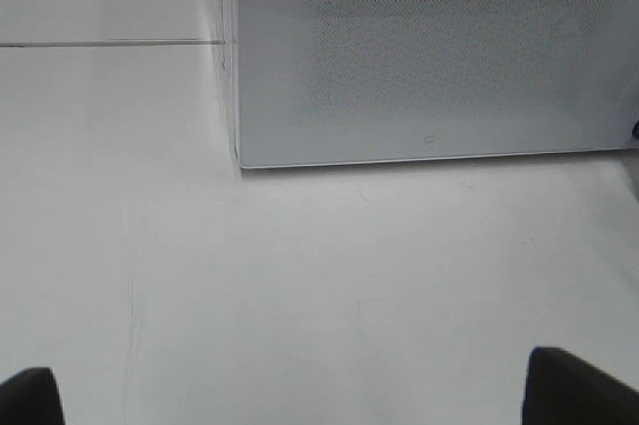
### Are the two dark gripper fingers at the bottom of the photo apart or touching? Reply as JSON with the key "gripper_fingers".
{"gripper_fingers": "apart"}

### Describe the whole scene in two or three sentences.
A pale, lightly marked surface fills most of the view. At the top right is a grey panel with a finely dotted area, and it continues out of the frame. Two dark gripper tips show at the bottom corners.

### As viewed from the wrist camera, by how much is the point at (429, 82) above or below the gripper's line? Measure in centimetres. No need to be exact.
Up: 4 cm.

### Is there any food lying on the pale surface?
No, there is no food on the pale surface.

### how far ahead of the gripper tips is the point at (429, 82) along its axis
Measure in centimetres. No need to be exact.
41 cm.

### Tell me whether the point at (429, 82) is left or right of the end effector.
Right.

